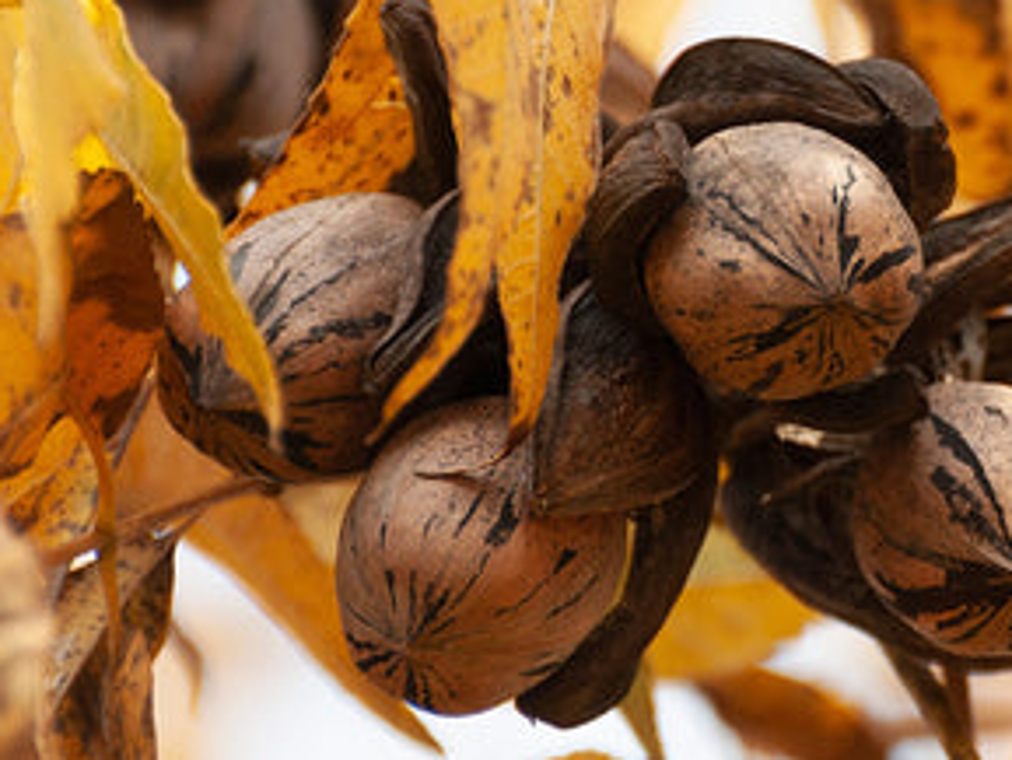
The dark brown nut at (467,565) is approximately 0.9 inches in width.
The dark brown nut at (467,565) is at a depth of 10.5 inches.
